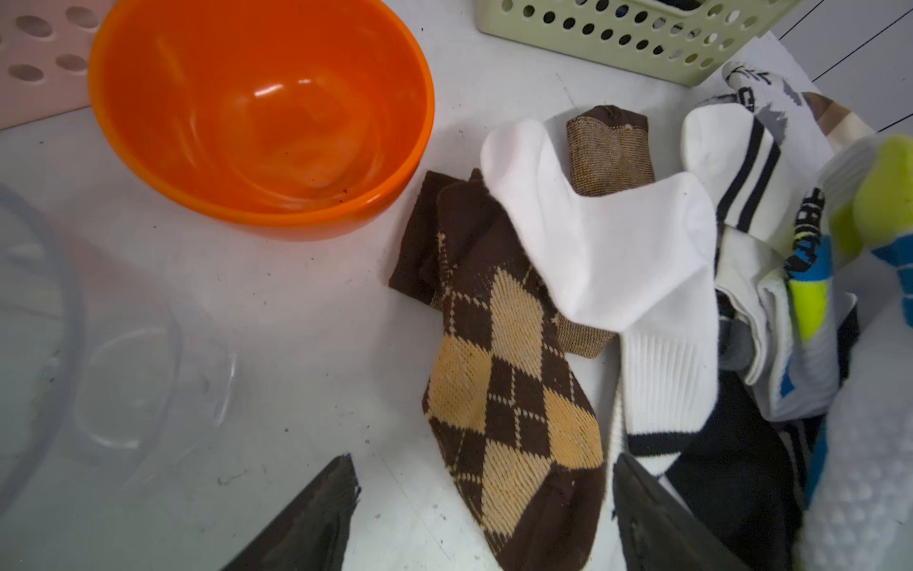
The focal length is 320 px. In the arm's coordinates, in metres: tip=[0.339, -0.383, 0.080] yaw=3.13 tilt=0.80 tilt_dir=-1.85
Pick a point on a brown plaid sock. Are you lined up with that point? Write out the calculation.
Brown plaid sock: pixel (509, 411)
Going straight down, the gripper lands at: (453, 452)
Offset right in the image ≈ 0.025 m
Offset up in the image ≈ 0.012 m
Image right, in the arm's axes = (cos(yaw), sin(yaw)) = (cos(3.13), sin(3.13)) = (-1.000, 0.012)
Image up, in the arm's axes = (-sin(yaw), cos(yaw)) = (-0.012, -1.000)
Move = offset right × image right + offset up × image up = 0.025 × (-1.000, 0.012) + 0.012 × (-0.012, -1.000) = (-0.025, -0.012) m
Target = tip + move = (0.339, -0.383) + (-0.025, -0.012) = (0.314, -0.395) m
Distance to move = √((-0.025)² + (-0.012)²) = 0.028 m
Lined up (within 0.02 m)? 0.028 ≥ 0.02, so no
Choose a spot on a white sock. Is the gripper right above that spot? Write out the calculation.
White sock: pixel (619, 252)
Going straight down, the gripper lands at: (453, 452)
Offset right in the image ≈ 0.074 m
Offset up in the image ≈ 0.077 m
Image right, in the arm's axes = (cos(yaw), sin(yaw)) = (cos(3.13), sin(3.13)) = (-1.000, 0.012)
Image up, in the arm's axes = (-sin(yaw), cos(yaw)) = (-0.012, -1.000)
Move = offset right × image right + offset up × image up = 0.074 × (-1.000, 0.012) + 0.077 × (-0.012, -1.000) = (-0.075, -0.076) m
Target = tip + move = (0.339, -0.383) + (-0.075, -0.076) = (0.264, -0.459) m
Distance to move = √((-0.075)² + (-0.076)²) = 0.107 m
Lined up (within 0.02 m)? 0.107 ≥ 0.02, so no
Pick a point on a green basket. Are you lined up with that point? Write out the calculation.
Green basket: pixel (657, 40)
Going straight down, the gripper lands at: (453, 452)
Offset right in the image ≈ 0.144 m
Offset up in the image ≈ 0.241 m
Image right, in the arm's axes = (cos(yaw), sin(yaw)) = (cos(3.13), sin(3.13)) = (-1.000, 0.012)
Image up, in the arm's axes = (-sin(yaw), cos(yaw)) = (-0.012, -1.000)
Move = offset right × image right + offset up × image up = 0.144 × (-1.000, 0.012) + 0.241 × (-0.012, -1.000) = (-0.147, -0.239) m
Target = tip + move = (0.339, -0.383) + (-0.147, -0.239) = (0.192, -0.622) m
Distance to move = √((-0.147)² + (-0.239)²) = 0.281 m
Lined up (within 0.02 m)? 0.281 ≥ 0.02, so no
